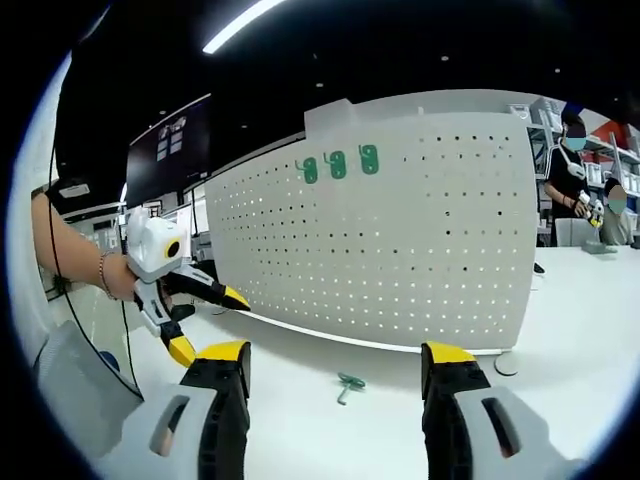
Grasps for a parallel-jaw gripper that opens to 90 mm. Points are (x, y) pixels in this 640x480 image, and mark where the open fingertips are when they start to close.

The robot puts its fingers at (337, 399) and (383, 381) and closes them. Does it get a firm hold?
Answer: No

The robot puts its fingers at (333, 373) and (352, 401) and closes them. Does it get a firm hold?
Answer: No

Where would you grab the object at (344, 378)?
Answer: [[328, 391], [372, 378]]

